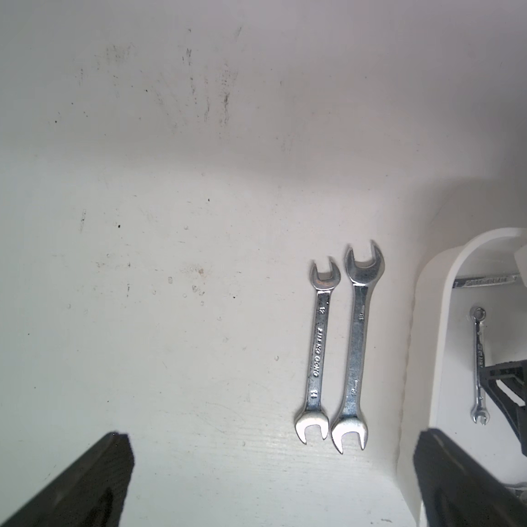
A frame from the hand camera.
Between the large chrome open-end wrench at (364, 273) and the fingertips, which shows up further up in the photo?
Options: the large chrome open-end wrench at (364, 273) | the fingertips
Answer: the large chrome open-end wrench at (364, 273)
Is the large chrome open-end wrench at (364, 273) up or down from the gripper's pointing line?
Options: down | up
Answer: down
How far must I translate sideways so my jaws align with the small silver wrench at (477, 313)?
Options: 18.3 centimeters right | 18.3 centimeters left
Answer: 18.3 centimeters right
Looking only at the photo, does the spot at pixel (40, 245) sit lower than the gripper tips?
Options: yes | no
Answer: no
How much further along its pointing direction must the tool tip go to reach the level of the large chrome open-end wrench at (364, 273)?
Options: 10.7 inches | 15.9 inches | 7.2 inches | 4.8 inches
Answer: 7.2 inches
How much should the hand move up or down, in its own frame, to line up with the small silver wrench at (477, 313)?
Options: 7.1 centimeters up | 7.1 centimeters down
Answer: 7.1 centimeters down
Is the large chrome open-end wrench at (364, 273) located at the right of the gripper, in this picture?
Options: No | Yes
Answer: Yes
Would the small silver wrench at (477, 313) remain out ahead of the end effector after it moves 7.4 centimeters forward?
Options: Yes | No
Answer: Yes
